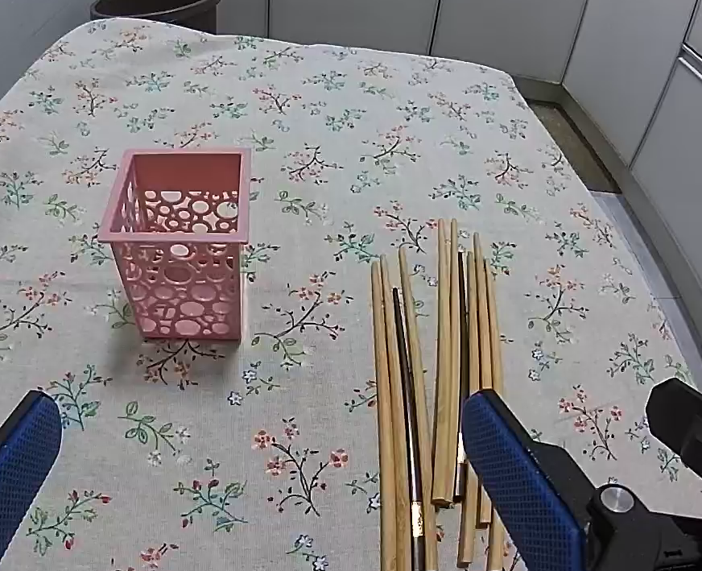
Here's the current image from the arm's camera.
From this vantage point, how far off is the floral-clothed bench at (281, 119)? about 48.0 cm
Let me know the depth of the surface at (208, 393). about 28.8 cm
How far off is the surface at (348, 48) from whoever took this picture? about 60.3 cm
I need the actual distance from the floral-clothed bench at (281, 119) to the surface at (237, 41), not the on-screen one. about 19.0 cm
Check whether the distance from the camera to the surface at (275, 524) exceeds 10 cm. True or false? true
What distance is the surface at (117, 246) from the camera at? about 23.2 cm
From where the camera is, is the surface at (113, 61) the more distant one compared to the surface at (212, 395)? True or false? true
